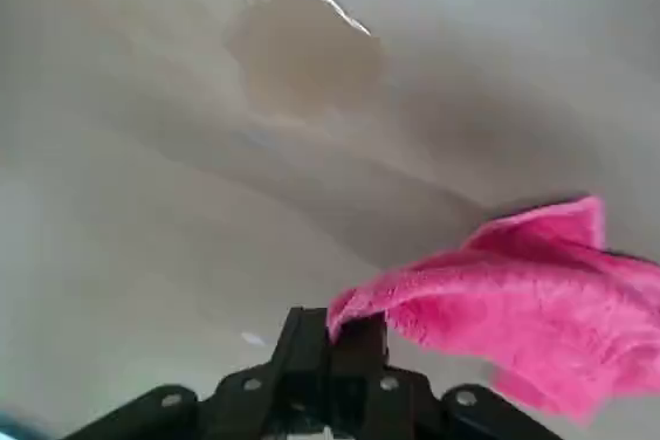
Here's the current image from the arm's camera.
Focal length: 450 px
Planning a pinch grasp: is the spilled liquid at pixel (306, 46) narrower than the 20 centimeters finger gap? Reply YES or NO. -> YES
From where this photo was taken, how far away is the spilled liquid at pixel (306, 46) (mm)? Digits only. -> 263
